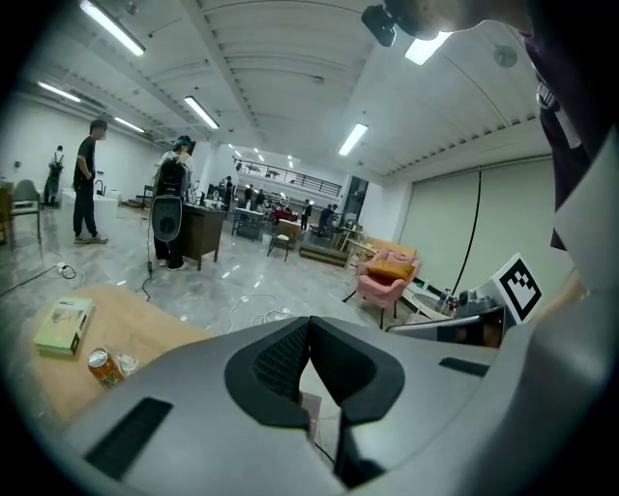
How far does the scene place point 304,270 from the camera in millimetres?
2795

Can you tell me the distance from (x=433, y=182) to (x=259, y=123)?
439.5cm

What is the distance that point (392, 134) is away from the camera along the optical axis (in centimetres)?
220.5

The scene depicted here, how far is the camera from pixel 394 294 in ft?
5.06

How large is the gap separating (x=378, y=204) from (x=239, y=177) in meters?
4.71

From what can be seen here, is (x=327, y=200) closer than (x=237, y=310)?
No

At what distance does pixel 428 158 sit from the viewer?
93.59 inches

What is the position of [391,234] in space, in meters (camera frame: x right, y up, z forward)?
(2.169, 0.269, 3.538)

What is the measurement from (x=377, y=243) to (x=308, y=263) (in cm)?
210.4

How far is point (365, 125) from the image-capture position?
1834mm

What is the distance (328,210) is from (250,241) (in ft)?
8.97

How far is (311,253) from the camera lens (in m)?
3.98

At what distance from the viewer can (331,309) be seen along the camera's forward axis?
167.2 cm

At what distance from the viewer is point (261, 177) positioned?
4.51m

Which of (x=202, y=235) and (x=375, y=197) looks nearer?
(x=202, y=235)

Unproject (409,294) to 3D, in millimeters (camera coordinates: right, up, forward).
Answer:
(1913, -945, 2373)

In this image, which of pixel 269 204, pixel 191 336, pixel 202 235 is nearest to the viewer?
pixel 191 336
